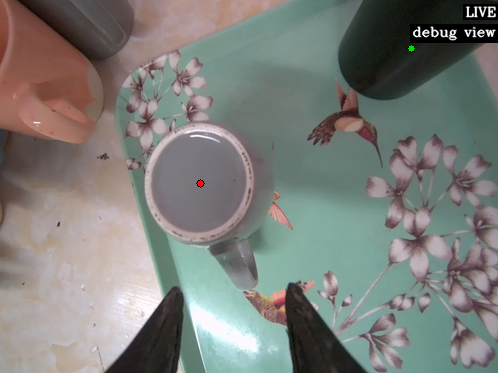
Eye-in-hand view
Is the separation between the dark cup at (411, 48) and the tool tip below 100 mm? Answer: No.
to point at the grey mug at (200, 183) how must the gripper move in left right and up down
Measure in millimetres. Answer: 14 mm to the left and 40 mm up.
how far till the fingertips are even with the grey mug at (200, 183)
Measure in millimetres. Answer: 26 mm.
